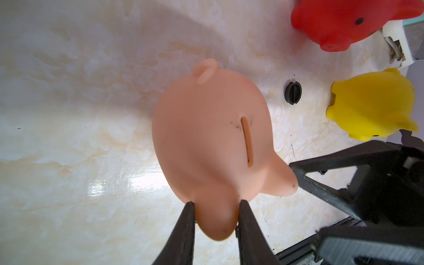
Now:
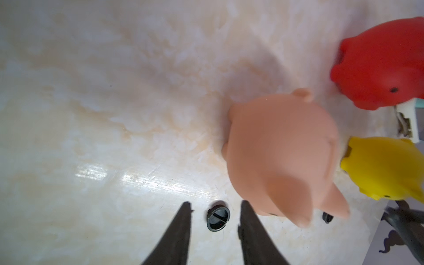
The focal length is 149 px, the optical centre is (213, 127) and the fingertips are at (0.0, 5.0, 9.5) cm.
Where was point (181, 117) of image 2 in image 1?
[120, 131]
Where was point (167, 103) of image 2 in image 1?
[97, 123]
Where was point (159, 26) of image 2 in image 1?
[47, 41]
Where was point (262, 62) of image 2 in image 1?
[199, 37]
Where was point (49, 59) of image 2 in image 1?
out of view
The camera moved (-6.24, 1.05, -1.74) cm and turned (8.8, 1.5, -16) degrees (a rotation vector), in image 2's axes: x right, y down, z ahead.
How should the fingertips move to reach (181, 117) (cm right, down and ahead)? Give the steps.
In image 1: (120, 131)
Lens distortion: small
With the camera's turn undone = (120, 131) rotated by (-8.8, -1.5, 16) degrees = (114, 127)
Shift in x = 114 - 181 = -67 px
Pixels from centre = 114 - 213 = -99 px
Depth = (focal length × move right - pixels from centre × move ahead) / shift = (149 × (-6.24) - (-99) × (-1.74)) / (-67) = (-929.76 - 172.26) / (-67) = -1102.02 / (-67) = 16.4 cm
Right of the camera = (x - centre x) × depth / focal length = (181 - 213) × 16.4 / 149 = -3.5 cm
Down from the camera = (y - centre y) × depth / focal length = (117 - 127) × 16.4 / 149 = -1.1 cm
From the fingertips = (right, down, depth) - fingertips = (-3.5, -1.1, 16.4) - (0.0, 5.0, 9.5) = (-3.5, -6.1, 6.9) cm
Would the fingertips close on that exact spot? no
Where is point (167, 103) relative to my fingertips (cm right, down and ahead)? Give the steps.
In image 1: (97, 123)
Lens distortion: small
With the camera's turn undone = (97, 123) rotated by (-8.8, -1.5, 16) degrees = (94, 113)
Shift in x = 94 - 167 = -73 px
Pixels from centre = 94 - 213 = -119 px
Depth = (focal length × move right - pixels from centre × move ahead) / shift = (149 × (-6.24) - (-119) × (-1.74)) / (-73) = (-929.76 - 207.06) / (-73) = -1136.82 / (-73) = 15.6 cm
Right of the camera ≈ -4.9 cm
Down from the camera ≈ -2.3 cm
From the fingertips = (right, down, depth) - fingertips = (-4.9, -2.3, 15.6) - (0.0, 5.0, 9.5) = (-4.9, -7.3, 6.1) cm
Would the fingertips close on that exact spot? no
